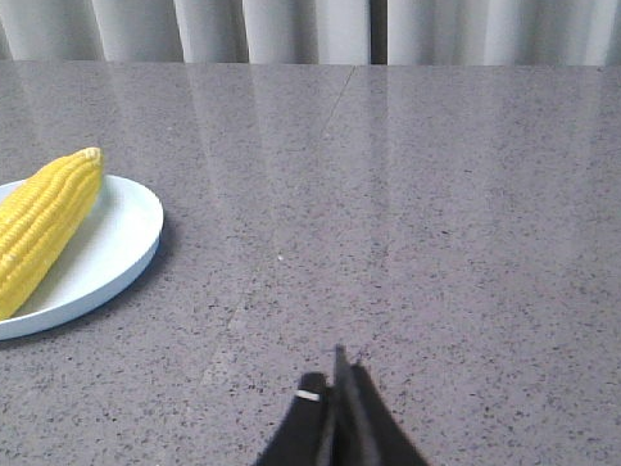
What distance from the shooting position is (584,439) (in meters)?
0.290

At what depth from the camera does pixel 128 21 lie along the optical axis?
2.654 feet

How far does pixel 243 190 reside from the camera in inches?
20.30

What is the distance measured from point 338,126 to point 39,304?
0.324 meters

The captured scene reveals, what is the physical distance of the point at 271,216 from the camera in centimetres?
47.9

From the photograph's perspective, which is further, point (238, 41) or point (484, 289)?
point (238, 41)

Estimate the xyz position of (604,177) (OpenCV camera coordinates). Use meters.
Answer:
(0.229, -0.043, 0.491)

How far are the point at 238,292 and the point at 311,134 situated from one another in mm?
243

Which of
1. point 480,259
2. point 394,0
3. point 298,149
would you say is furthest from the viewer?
point 394,0

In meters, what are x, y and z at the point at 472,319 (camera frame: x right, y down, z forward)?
(0.095, 0.050, 0.365)

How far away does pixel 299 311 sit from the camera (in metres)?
0.382

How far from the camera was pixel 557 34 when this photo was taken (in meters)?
0.719

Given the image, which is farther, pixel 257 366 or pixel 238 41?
pixel 238 41

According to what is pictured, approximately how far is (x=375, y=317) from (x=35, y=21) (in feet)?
2.264

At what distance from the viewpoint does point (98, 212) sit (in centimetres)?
49.2

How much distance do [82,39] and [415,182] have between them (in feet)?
1.833

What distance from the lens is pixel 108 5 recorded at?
2.611 feet

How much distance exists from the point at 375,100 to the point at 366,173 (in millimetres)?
162

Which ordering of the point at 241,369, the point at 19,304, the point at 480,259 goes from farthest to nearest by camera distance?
1. the point at 480,259
2. the point at 19,304
3. the point at 241,369

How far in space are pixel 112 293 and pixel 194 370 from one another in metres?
0.086

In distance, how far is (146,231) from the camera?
45.0 cm

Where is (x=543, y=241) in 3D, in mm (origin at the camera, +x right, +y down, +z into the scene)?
(158, 6, 425)

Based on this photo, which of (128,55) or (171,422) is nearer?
(171,422)
